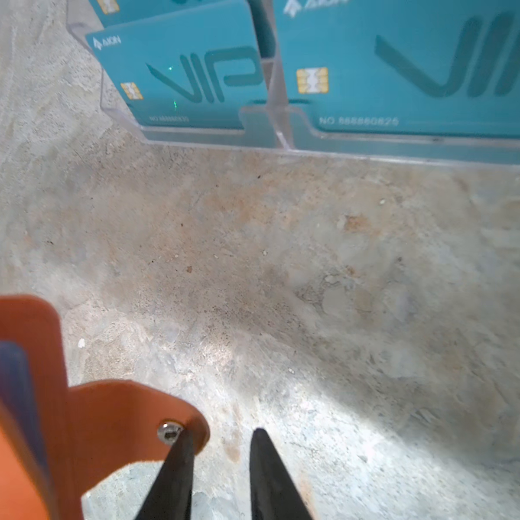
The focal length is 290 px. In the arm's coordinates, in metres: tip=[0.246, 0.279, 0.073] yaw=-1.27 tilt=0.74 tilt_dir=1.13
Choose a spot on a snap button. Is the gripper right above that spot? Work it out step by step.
Snap button: pixel (167, 430)
Where the gripper would land: (280, 390)
Offset right in the picture ≈ -0.009 m
Offset up in the picture ≈ 0.008 m, ignoring height (the point only appears below the landing spot because of the viewpoint)
Picture right, in the arm's axes = (cos(yaw), sin(yaw)) = (cos(-1.27), sin(-1.27)) = (0.296, -0.955)
Picture up, in the arm's axes = (-sin(yaw), cos(yaw)) = (0.955, 0.296)
Move = offset right × picture right + offset up × picture up = -0.009 × (0.296, -0.955) + 0.008 × (0.955, 0.296) = (0.005, 0.011) m
New position = tip + move = (0.246, 0.279) + (0.005, 0.011) = (0.251, 0.290) m
Distance to move = √(0.005² + 0.011²) = 0.012 m
Lined up (within 0.02 m)? 0.012 < 0.02, so yes
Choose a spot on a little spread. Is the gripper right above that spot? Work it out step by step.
Little spread: pixel (121, 427)
Where the gripper would land: (280, 390)
Offset right in the picture ≈ -0.018 m
Offset up in the picture ≈ 0.010 m, ignoring height (the point only appears below the landing spot because of the viewpoint)
Picture right, in the arm's axes = (cos(yaw), sin(yaw)) = (cos(-1.27), sin(-1.27)) = (0.296, -0.955)
Picture up, in the arm's axes = (-sin(yaw), cos(yaw)) = (0.955, 0.296)
Move = offset right × picture right + offset up × picture up = -0.018 × (0.296, -0.955) + 0.010 × (0.955, 0.296) = (0.004, 0.020) m
New position = tip + move = (0.246, 0.279) + (0.004, 0.020) = (0.250, 0.299) m
Distance to move = √(0.004² + 0.020²) = 0.02040 m
Lined up (within 0.02 m)? 0.02040 ≥ 0.02, so no
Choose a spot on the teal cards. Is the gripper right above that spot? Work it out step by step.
Teal cards: pixel (446, 67)
Where the gripper would land: (280, 390)
Offset right in the picture ≈ 0.062 m
Offset up in the picture ≈ 0.106 m
Picture right, in the arm's axes = (cos(yaw), sin(yaw)) = (cos(-1.27), sin(-1.27)) = (0.296, -0.955)
Picture up, in the arm's axes = (-sin(yaw), cos(yaw)) = (0.955, 0.296)
Move = offset right × picture right + offset up × picture up = 0.062 × (0.296, -0.955) + 0.106 × (0.955, 0.296) = (0.120, -0.028) m
New position = tip + move = (0.246, 0.279) + (0.120, -0.028) = (0.366, 0.251) m
Distance to move = √(0.120² + (-0.028)²) = 0.123 m
Lined up (within 0.02 m)? 0.123 ≥ 0.02, so no
